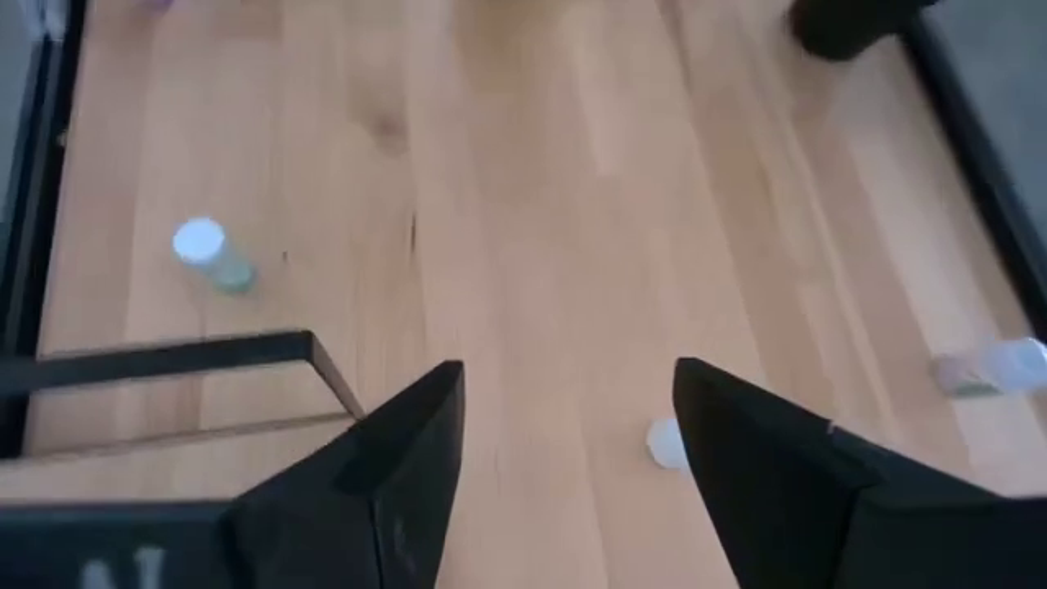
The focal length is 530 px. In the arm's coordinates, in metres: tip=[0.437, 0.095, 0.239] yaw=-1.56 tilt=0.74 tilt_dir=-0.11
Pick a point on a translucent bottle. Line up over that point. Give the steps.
Translucent bottle: at (205, 251)
Going straight down, the gripper lands at: (498, 464)
Offset right in the image: about -0.172 m
Offset up in the image: about 0.108 m
Image right, in the arm's axes = (cos(yaw), sin(yaw)) = (cos(-1.56), sin(-1.56)) = (0.011, -1.000)
Image up, in the arm's axes = (-sin(yaw), cos(yaw)) = (1.000, 0.011)
Move = offset right * image right + offset up * image up = -0.172 * (0.011, -1.000) + 0.108 * (1.000, 0.011) = (0.106, 0.173) m
New position = tip + move = (0.437, 0.095) + (0.106, 0.173) = (0.543, 0.268) m
Distance to move = sqrt(0.106^2 + 0.173^2) = 0.203 m
Lined up to begin with (within 0.02 m)? 0.203 >= 0.02, so no
